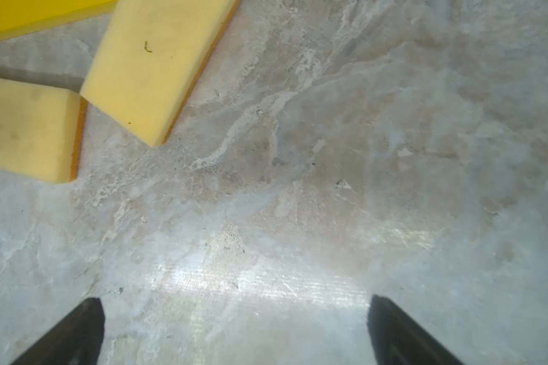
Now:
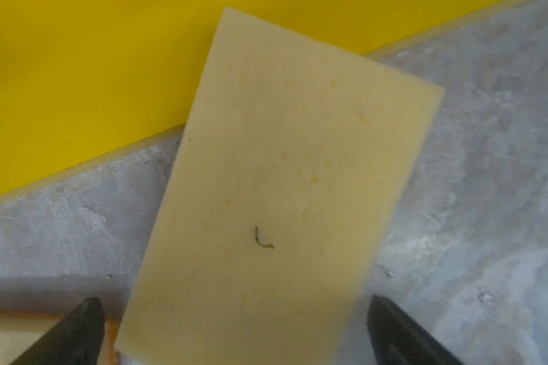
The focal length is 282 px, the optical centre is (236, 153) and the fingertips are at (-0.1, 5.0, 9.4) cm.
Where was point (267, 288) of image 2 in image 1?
[147, 72]
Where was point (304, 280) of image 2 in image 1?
[163, 70]
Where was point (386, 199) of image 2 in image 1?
[202, 36]
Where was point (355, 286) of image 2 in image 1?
[184, 76]
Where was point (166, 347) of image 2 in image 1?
[101, 96]
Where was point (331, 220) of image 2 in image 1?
[177, 43]
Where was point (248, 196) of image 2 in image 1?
[144, 27]
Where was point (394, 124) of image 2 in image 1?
[210, 1]
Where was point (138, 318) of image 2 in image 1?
[90, 80]
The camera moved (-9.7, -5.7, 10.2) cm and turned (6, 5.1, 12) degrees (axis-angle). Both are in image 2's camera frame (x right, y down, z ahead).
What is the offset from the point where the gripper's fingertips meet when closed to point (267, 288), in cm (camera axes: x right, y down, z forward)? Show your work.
In image 1: (147, 72)
Lens distortion: small, but non-square pixels can throw off triangulation
Estimated depth ≈ 9.1 cm
Right of the camera ≈ 1.0 cm
Down from the camera ≈ 4.1 cm
Offset = (right, down, depth) - fingertips = (1.0, 4.1, 9.1) - (-0.1, 5.0, 9.4) = (1.1, -0.9, -0.3) cm
Would closing now pinch that exact spot? maybe
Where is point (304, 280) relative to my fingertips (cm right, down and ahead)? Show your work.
In image 1: (163, 70)
Lens distortion: small
With the camera's turn undone = (163, 70) rotated by (-6, -5.1, -12) degrees = (125, 119)
Parallax in x = 125 - 304 = -179 px
Pixels from centre = 125 - 236 = -111 px
Depth = (focal length · move right - pixels from centre · move ahead) / parallax = (282 · (-9.7) - (-111) · 10.2) / (-179) = (-2735.4 - (-1132.2)) / (-179) = -1603.2 / (-179) = 9.0 cm
Right of the camera ≈ 2.2 cm
Down from the camera ≈ 3.8 cm
Offset = (right, down, depth) - fingertips = (2.2, 3.8, 9.0) - (-0.1, 5.0, 9.4) = (2.3, -1.2, -0.4) cm
Would closing now pinch that exact spot? maybe
